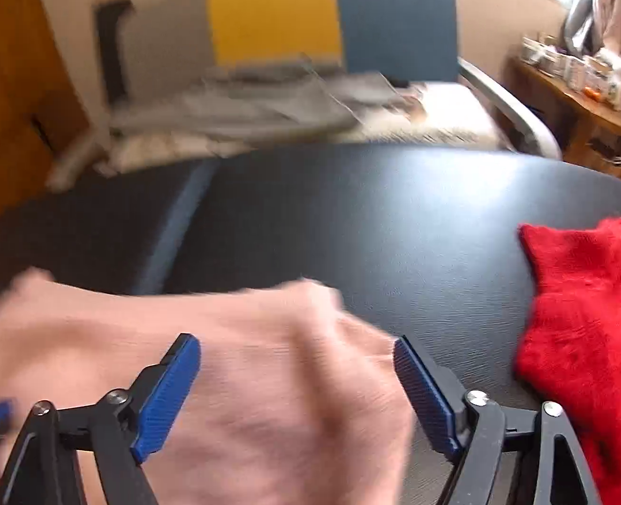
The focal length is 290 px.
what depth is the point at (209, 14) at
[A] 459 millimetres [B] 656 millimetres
[B] 656 millimetres
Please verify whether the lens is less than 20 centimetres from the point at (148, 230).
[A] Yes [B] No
[B] No
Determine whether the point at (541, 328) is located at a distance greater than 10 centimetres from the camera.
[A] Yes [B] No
[A] Yes
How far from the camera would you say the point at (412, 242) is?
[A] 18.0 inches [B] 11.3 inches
[B] 11.3 inches
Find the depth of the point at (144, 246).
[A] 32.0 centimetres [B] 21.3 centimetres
[A] 32.0 centimetres
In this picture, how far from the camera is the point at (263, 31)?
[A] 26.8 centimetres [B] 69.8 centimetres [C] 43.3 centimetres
[B] 69.8 centimetres
